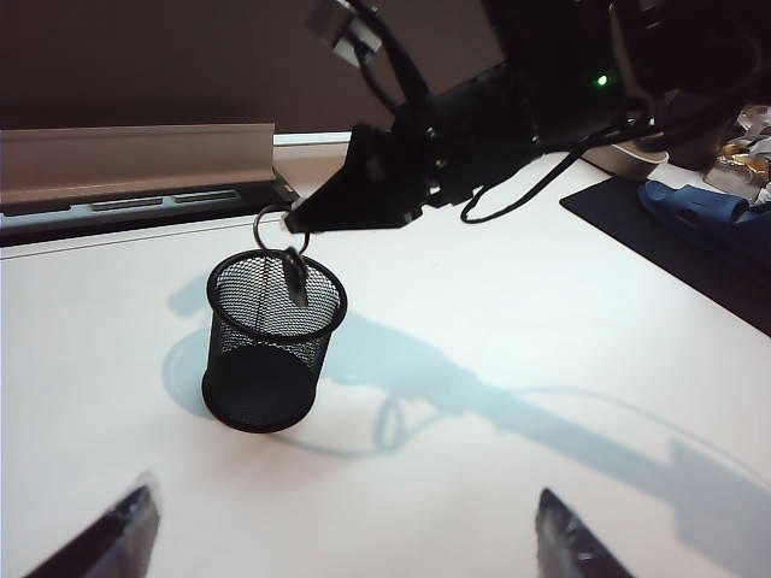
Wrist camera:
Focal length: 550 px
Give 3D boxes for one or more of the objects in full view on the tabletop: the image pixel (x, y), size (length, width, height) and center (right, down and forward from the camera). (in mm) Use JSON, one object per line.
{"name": "black mesh pen holder", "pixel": [266, 352], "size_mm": [86, 83, 96], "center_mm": [-82, 40, 390]}

